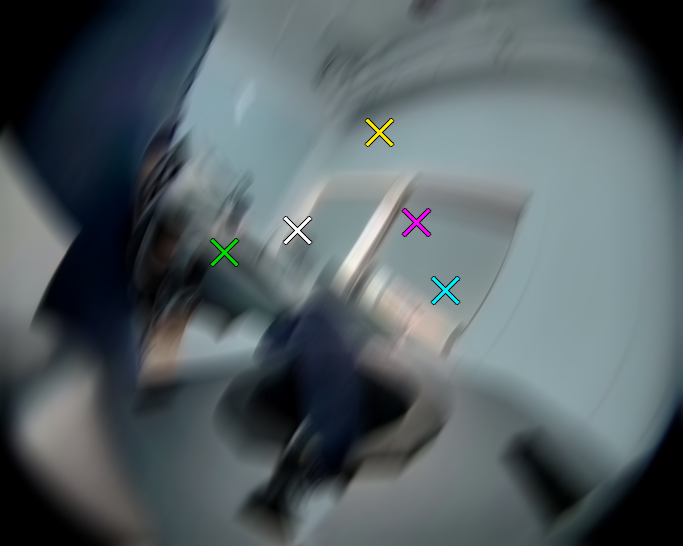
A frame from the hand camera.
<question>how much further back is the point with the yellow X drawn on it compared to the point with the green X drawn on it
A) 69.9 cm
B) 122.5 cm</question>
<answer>B</answer>
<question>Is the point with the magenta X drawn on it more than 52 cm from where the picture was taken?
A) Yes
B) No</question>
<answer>A</answer>
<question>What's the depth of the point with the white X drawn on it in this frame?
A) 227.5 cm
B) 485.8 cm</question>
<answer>A</answer>
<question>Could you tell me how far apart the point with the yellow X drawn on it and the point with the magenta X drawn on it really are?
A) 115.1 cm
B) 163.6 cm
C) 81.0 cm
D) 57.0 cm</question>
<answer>A</answer>
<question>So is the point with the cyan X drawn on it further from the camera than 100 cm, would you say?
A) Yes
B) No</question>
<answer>B</answer>
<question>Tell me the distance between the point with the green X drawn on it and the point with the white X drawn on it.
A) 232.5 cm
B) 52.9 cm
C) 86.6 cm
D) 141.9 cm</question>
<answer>A</answer>
